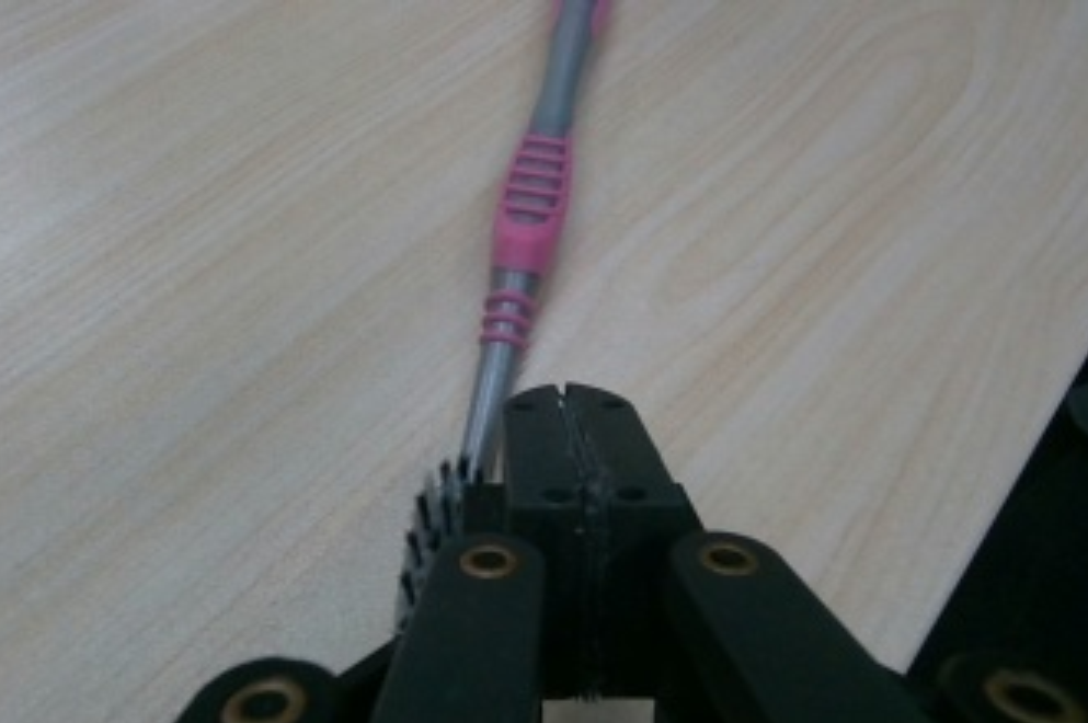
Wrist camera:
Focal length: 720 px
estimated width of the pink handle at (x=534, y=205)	1.2 centimetres
